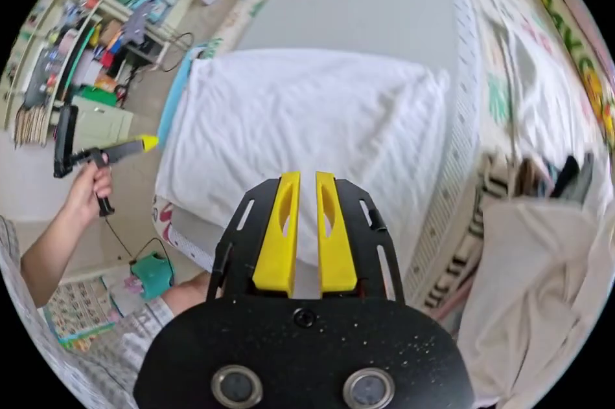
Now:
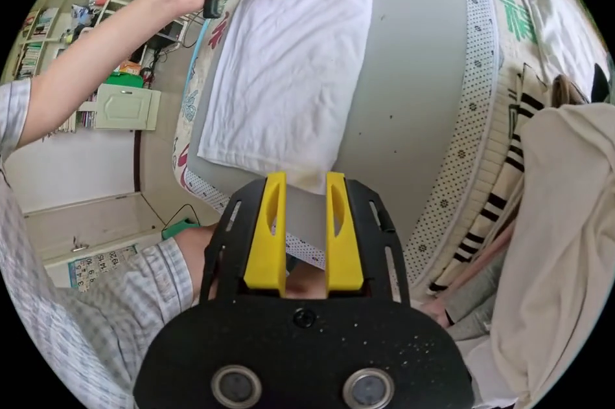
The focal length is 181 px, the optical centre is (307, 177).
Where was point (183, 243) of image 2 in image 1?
[172, 302]
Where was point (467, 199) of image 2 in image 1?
[436, 261]
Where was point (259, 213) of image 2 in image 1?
moved
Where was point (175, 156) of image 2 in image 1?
[157, 209]
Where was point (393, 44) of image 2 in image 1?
[385, 137]
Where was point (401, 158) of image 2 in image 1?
hidden
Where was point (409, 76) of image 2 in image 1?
[396, 169]
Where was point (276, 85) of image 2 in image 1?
[273, 165]
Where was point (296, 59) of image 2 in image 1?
[294, 141]
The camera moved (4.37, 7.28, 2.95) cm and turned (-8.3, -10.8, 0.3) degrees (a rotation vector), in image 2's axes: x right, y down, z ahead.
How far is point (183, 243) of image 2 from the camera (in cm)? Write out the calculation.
In image 1: (172, 302)
Lens distortion: too large to triangulate
Depth ≈ 32.6 cm
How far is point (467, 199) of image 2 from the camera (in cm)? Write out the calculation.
In image 1: (436, 261)
Lens distortion: too large to triangulate
Depth ≈ 16.6 cm
